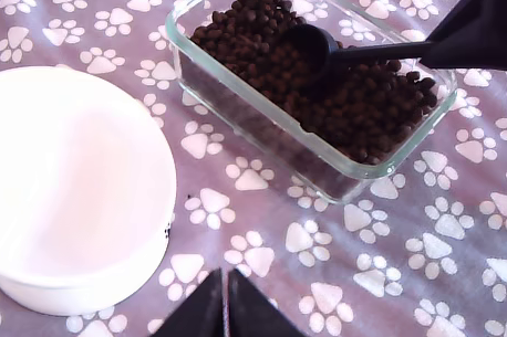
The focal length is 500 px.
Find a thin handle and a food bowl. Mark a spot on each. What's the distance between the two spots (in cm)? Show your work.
Thin handle: at (395, 51), depth ≈ 32.1 cm
Food bowl: at (47, 169), depth ≈ 30.1 cm
Gap in the image plane ≈ 23.0 cm
Depth gap = 32.1 - 30.1 = 2.0 cm
Total distance = √(gap in the image plane² + depth gap²) = √(23.0² + 2.0²) = 23.1 cm
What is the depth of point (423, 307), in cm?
31.6
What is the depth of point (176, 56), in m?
0.37
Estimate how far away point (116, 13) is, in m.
0.43
